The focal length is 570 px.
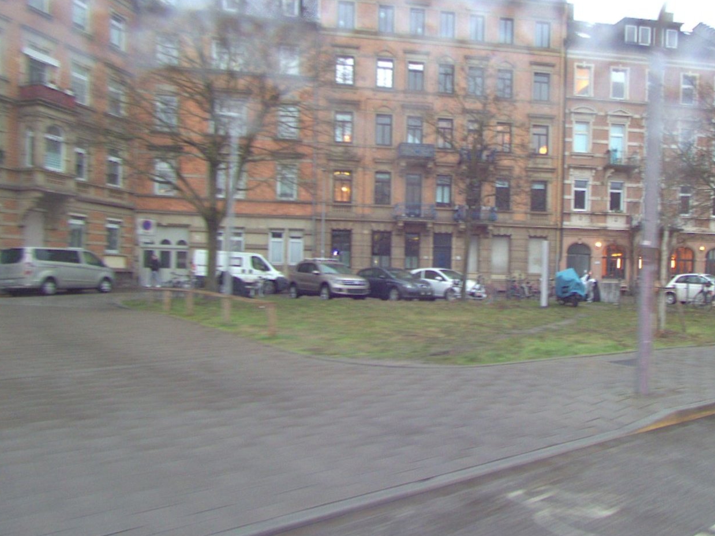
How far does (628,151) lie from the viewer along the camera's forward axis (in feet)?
119

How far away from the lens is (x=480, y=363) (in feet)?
27.8

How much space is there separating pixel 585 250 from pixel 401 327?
95.6ft

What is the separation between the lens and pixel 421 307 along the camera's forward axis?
1913cm

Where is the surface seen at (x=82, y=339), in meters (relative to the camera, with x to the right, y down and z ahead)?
(-4.81, 1.22, 10.49)

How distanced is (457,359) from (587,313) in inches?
456

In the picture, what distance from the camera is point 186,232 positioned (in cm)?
3499

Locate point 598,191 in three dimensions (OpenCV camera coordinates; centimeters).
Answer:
(1595, -486, 3688)

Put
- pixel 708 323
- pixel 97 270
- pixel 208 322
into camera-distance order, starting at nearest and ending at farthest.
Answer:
pixel 208 322 < pixel 708 323 < pixel 97 270

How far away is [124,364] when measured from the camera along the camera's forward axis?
802cm

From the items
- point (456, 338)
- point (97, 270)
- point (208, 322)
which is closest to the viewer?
point (456, 338)

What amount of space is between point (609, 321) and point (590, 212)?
22928 mm

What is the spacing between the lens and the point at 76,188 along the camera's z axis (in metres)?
30.9

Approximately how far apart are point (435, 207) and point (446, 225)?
4.12 ft

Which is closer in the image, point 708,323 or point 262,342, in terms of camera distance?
point 262,342

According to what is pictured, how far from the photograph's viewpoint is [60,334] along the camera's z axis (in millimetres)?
10993

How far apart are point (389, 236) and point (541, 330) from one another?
27.8 metres

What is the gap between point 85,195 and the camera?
3118cm

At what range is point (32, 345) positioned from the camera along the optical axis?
9727mm

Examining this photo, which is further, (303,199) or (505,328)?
(303,199)

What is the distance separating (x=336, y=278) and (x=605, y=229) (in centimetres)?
2294

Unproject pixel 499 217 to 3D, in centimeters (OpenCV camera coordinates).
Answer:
(916, -315, 3630)

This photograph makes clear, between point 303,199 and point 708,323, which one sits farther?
point 303,199
